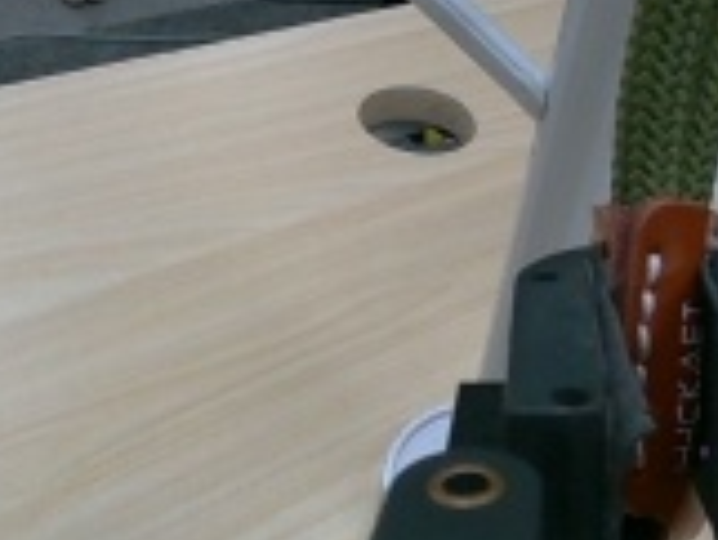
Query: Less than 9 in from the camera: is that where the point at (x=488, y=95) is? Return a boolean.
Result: false
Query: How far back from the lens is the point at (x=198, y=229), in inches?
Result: approximately 13.5 in
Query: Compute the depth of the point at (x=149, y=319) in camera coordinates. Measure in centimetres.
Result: approximately 31.1 cm
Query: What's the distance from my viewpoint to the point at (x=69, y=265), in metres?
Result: approximately 0.325 m
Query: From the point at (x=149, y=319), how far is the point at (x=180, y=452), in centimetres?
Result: approximately 5.1 cm
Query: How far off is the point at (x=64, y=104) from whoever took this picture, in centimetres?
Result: approximately 38.8 cm
